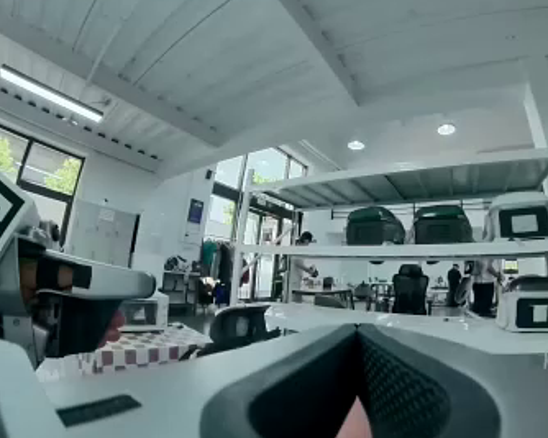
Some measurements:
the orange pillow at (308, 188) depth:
Not in the image.
